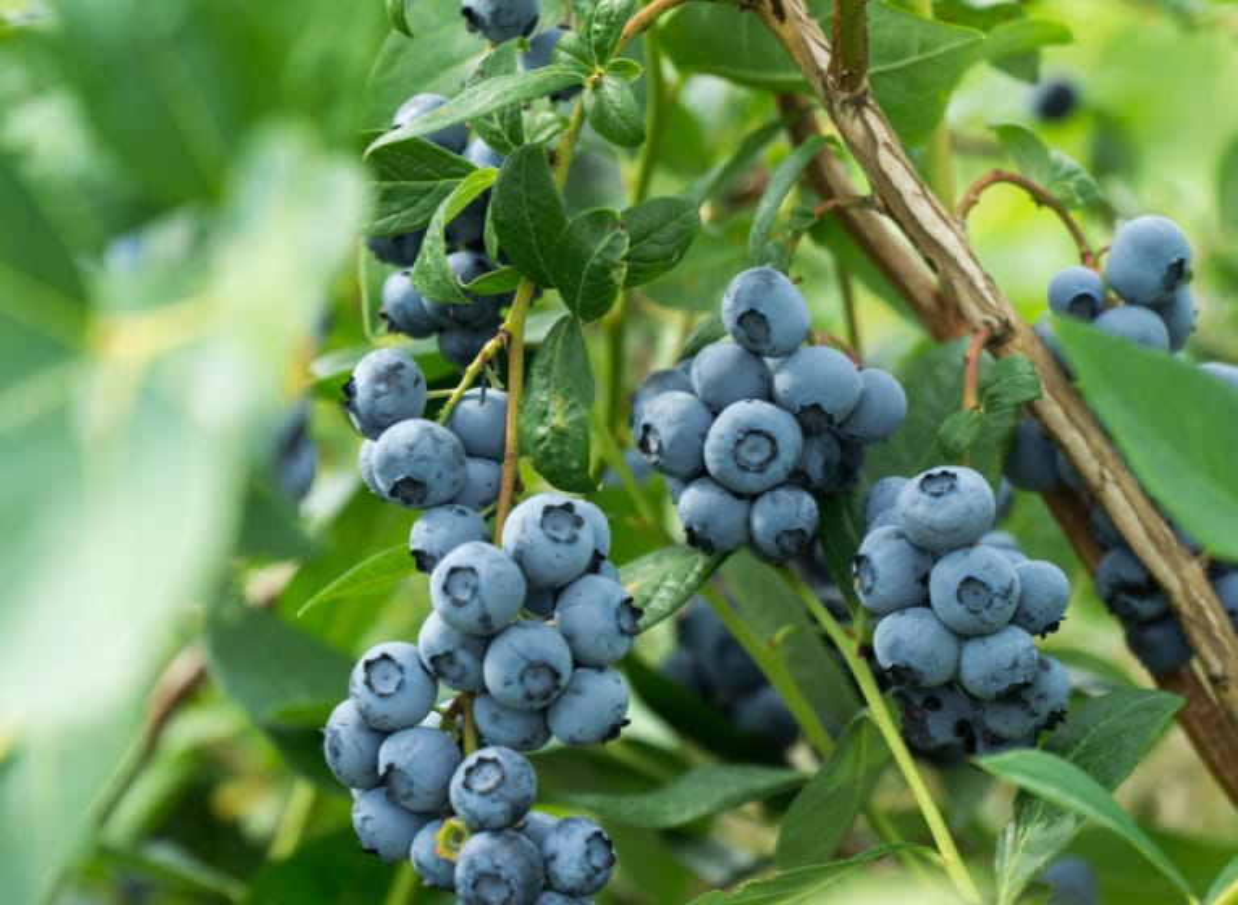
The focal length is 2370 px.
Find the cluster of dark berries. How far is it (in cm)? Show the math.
Position in the image: (762, 422)
Endpoints: (707, 551), (807, 306)
Size in the image = √((807 − 707)² + (551 − 306)²) = 265 px
Real size ≈ 4.6 cm
Distance from the camera = focal length × real size / size in the image = 2370 × 4.6 / 265 = 41.1 cm
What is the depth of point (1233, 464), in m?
0.324
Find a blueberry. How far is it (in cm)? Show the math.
Position in the image: (946, 508)
Endpoints: (899, 521), (993, 496)
Size in the image = √((993 − 899)² + (521 − 496)²) = 97 px
Real size ≈ 1.6 cm
Distance from the camera = focal length × real size / size in the image = 2370 × 1.6 / 97 = 39.1 cm
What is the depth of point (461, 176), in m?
0.403
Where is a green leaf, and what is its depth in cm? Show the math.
Position in the image: (689, 794)
Endpoints: (566, 803), (802, 778)
Size in the image = √((802 − 566)² + (803 − 778)²) = 237 px
Real size ≈ 4.8 cm
Distance from the camera = focal length × real size / size in the image = 2370 × 4.8 / 237 = 48.0 cm
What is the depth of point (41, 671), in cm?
24.9
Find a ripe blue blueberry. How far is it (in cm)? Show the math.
Position in the image: (419, 464)
Endpoints: (375, 445), (463, 484)
Size in the image = √((463 − 375)² + (484 − 445)²) = 96 px
Real size ≈ 1.5 cm
Distance from the camera = focal length × real size / size in the image = 2370 × 1.5 / 96 = 37.0 cm
